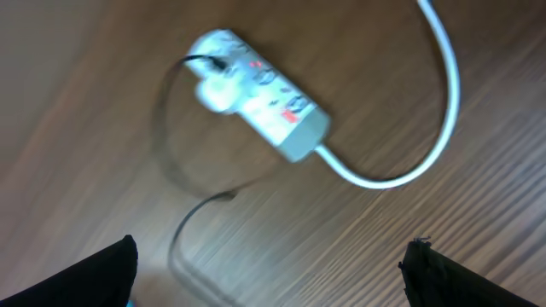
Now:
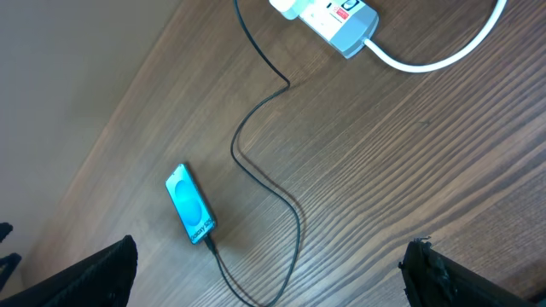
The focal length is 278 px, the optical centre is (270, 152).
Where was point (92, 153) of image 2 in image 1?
out of view
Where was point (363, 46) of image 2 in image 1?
[315, 152]
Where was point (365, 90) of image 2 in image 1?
[321, 200]
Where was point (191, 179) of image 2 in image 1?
hidden
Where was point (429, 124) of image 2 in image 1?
[390, 242]
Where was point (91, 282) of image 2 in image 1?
on the gripper
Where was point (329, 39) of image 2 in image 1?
[278, 144]
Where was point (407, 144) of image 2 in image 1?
[370, 263]
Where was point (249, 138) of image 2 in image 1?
[192, 244]
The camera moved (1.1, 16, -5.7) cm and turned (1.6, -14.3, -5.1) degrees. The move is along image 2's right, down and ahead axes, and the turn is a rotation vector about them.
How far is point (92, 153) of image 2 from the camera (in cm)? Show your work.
Match in image 1: out of view, so can't triangulate
Estimated depth ≈ 74.3 cm
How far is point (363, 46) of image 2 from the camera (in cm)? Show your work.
Match in image 1: (315, 152)
Lens distortion: small
With the camera's turn undone = (315, 152) rotated by (-1.6, 14.3, 5.1) degrees = (390, 168)
Shift in y = 168 − 46 = 122 px
Pixels from centre = 168 − 152 = 16 px
Depth = (focal length × move down − pixels from centre × move ahead) ÷ shift = (278 × 16 − 16 × (-5.7)) ÷ 122 = (4448 − (-91.2)) ÷ 122 = 4539.2 ÷ 122 = 37.2 cm
